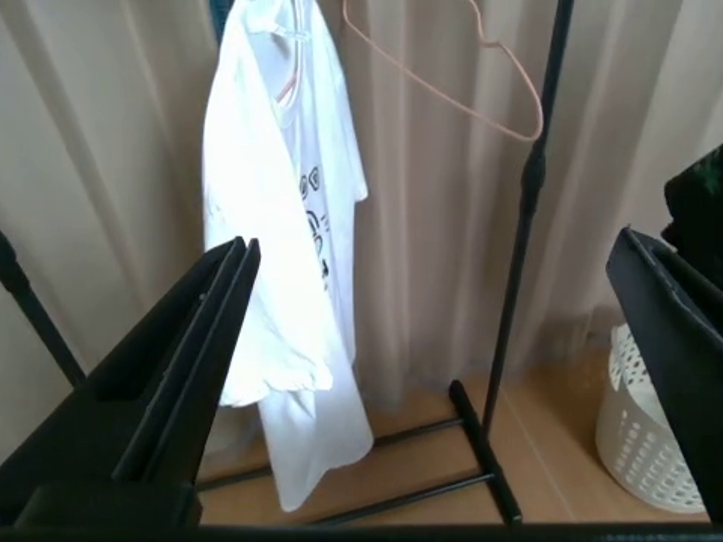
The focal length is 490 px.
Question: Does the point at (8, 273) fall at a range of less than 0.5m from the camera? True or false?
Answer: False.

Question: Measure how far the point at (112, 163) and the point at (414, 62) are from each other. (in meters)
Answer: 0.500

Question: Can you tell me whether the point at (371, 511) or the point at (112, 163) is closer to the camera?
Answer: point at (112, 163)

Question: Estimate depth: the point at (414, 62). (in meters)
Answer: 0.820

Question: Camera-to-point at (289, 207) range, in meters?
Answer: 0.545

Question: How far from the camera would you say the point at (54, 285) is, in meters?
Answer: 0.895

Question: How far back from the lens is the point at (311, 250), in meters?
Answer: 0.596

